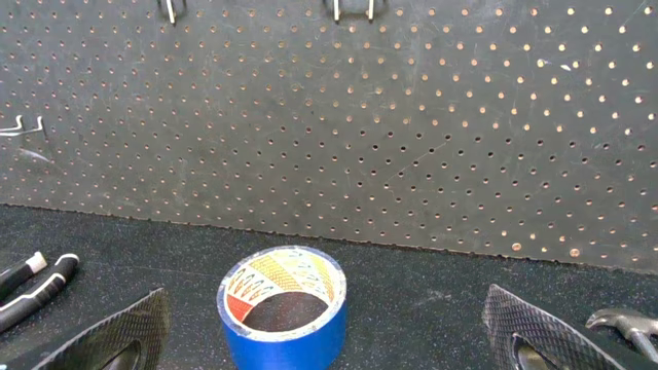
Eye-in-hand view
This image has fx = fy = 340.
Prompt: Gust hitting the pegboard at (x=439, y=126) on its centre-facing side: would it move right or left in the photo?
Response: Right

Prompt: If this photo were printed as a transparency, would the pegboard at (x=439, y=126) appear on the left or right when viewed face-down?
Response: Left

